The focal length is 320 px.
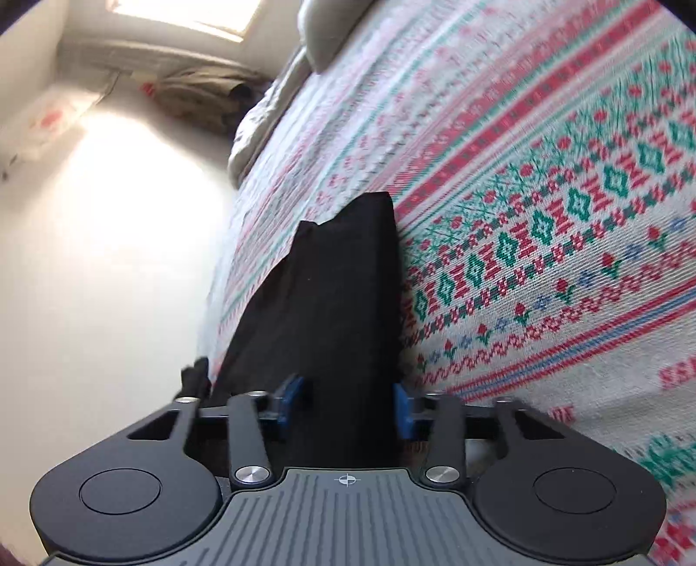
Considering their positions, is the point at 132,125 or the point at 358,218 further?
the point at 132,125

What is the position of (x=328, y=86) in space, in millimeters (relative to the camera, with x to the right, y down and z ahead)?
(-37, -397, 504)

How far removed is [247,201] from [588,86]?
0.94 meters

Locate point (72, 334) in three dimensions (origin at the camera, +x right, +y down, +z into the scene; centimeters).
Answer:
(-117.0, 13.0, 101.1)

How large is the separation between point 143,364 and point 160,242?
2.096 ft

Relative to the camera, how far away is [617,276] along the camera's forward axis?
0.08 m

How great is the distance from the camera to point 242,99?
1752 mm

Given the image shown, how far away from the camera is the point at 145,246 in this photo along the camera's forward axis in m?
1.39

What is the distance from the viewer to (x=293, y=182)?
46.2 centimetres

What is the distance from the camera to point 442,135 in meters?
0.17

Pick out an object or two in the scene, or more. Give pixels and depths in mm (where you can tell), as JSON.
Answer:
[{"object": "pillow", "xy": [327, 30], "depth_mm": 561}, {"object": "bedspread", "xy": [543, 195], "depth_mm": 107}, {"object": "pants", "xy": [331, 305]}, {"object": "pale wall", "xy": [108, 262], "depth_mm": 1242}]

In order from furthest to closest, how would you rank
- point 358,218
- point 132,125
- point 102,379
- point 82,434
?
point 132,125, point 102,379, point 82,434, point 358,218

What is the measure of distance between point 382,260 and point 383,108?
18.3 centimetres

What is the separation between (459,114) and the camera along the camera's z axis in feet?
0.54

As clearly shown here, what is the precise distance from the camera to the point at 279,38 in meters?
1.60

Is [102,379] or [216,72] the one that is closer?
[102,379]

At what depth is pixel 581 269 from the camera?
3.47 inches

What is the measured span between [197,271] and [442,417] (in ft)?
5.33
